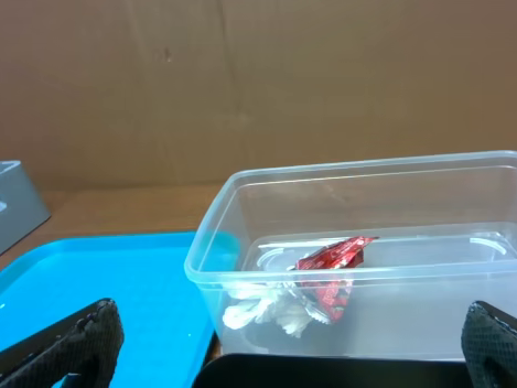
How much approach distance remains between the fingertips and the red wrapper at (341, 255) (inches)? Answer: 8.4 inches
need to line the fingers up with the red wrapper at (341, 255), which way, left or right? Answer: right
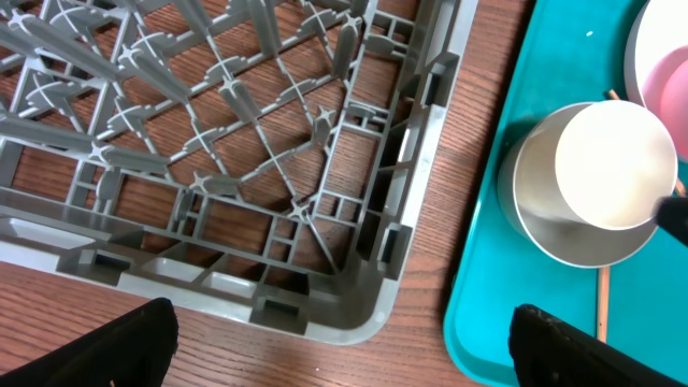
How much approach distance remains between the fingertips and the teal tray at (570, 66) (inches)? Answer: 9.6 inches
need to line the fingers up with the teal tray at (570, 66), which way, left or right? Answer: right
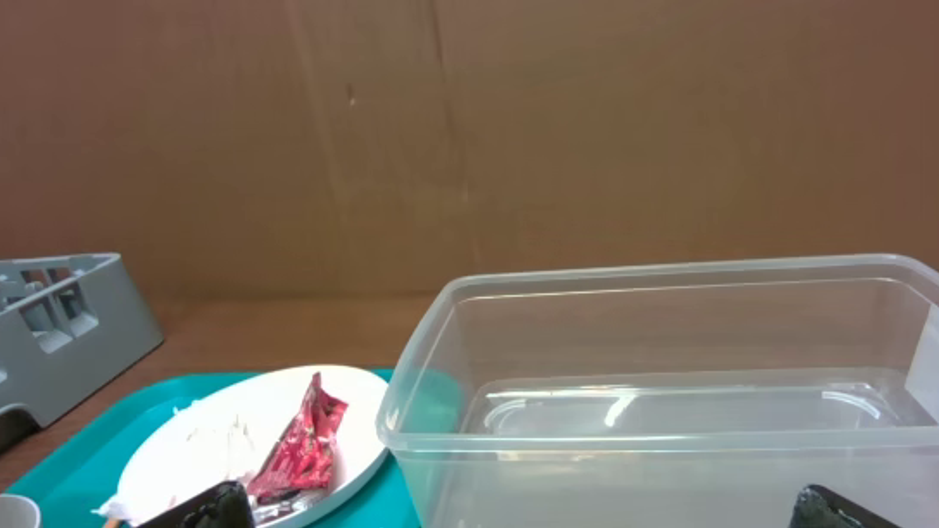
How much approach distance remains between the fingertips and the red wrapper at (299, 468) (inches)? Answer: 8.4 inches
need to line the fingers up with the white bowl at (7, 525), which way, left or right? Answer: left
